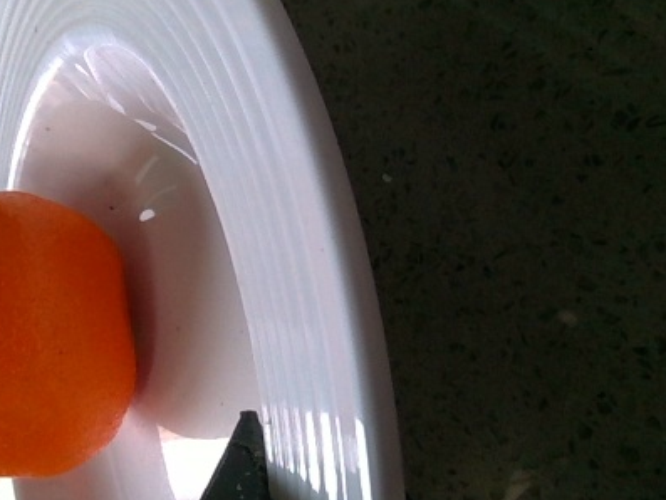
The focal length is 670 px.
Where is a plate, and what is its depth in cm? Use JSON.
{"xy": [260, 240], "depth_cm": 7.6}
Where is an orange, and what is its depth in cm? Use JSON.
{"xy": [10, 334], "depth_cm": 14.1}
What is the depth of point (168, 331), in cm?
16.0
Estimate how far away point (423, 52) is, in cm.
13.1
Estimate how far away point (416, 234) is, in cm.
13.6
